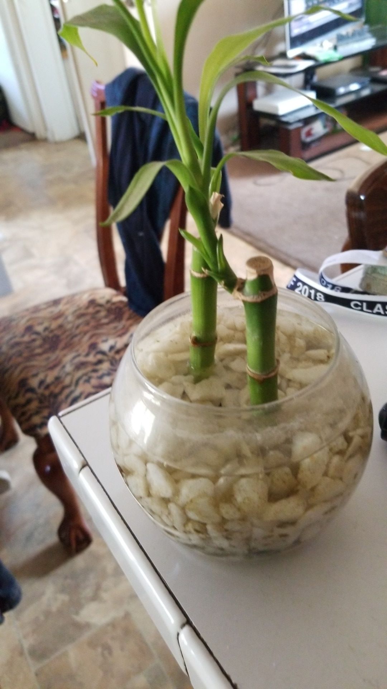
(1) Set the gripper width for the round glass vase: how wide is it? Round it.
Solution: 15 centimeters
(2) How far would I have to move to get from the round glass vase @ [244, 443] to the bamboo stalk @ [260, 329] in a straight line? Round it.
Solution: 7 centimeters
